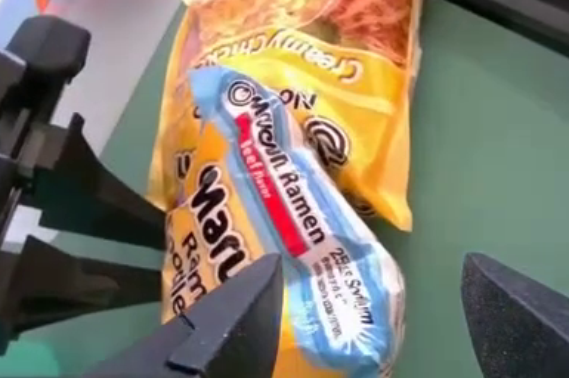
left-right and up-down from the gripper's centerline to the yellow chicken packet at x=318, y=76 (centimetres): left 1.8, then up 3.6
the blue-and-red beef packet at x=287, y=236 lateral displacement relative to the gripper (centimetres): left 2.6
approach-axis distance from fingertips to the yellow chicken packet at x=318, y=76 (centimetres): 9.2
